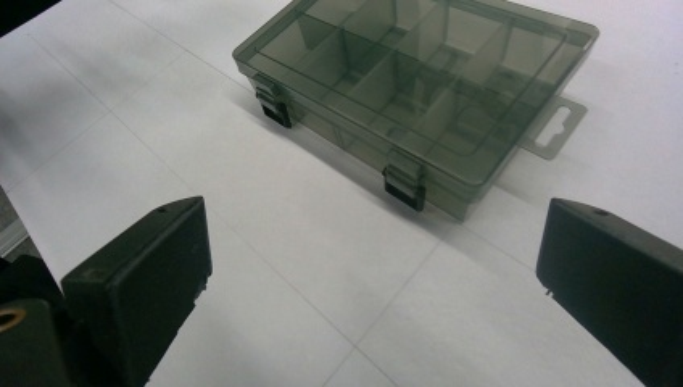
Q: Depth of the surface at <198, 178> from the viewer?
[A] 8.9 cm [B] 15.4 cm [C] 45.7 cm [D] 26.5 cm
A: [D]
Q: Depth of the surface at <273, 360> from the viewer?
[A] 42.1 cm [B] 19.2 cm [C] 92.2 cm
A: [B]
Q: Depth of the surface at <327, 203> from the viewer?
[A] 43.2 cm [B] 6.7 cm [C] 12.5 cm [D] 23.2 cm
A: [D]
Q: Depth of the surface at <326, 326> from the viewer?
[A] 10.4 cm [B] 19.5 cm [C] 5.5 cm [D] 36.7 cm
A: [B]
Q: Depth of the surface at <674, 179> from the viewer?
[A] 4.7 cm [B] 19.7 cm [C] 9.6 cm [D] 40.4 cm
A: [B]
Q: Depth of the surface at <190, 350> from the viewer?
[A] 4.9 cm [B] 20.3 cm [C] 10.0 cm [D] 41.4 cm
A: [B]
